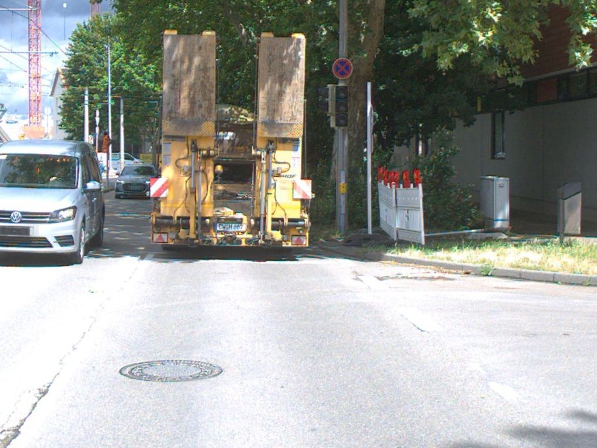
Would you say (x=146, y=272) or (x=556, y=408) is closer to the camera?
(x=556, y=408)

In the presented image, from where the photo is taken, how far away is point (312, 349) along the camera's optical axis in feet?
26.9

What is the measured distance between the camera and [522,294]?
11.8 metres

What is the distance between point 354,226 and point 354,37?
17.4 ft

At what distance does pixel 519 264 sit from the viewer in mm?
14044

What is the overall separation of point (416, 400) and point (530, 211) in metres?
23.1

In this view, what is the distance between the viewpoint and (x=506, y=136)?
32709 millimetres

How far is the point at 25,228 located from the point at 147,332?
6175mm

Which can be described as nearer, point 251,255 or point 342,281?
point 342,281

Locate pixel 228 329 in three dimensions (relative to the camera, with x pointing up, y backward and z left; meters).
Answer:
(-0.92, -8.98, 0.65)

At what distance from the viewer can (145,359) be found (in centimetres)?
766

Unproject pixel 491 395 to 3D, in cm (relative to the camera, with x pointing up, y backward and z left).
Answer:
(-110, -675, -129)

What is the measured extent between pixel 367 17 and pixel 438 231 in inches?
234

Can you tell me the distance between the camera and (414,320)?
9.78m

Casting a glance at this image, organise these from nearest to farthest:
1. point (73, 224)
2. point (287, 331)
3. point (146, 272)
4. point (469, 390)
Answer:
point (469, 390), point (287, 331), point (146, 272), point (73, 224)

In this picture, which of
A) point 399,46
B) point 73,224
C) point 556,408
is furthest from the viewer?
point 399,46

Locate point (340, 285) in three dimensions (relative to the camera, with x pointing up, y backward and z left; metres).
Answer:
(-0.72, -12.32, -0.52)

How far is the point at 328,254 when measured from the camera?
16536mm

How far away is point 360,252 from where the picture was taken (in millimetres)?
16969

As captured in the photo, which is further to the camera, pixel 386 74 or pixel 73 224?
pixel 386 74

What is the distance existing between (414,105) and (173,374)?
21779 mm

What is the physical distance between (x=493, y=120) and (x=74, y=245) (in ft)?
73.3

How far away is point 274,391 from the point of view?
6832 mm
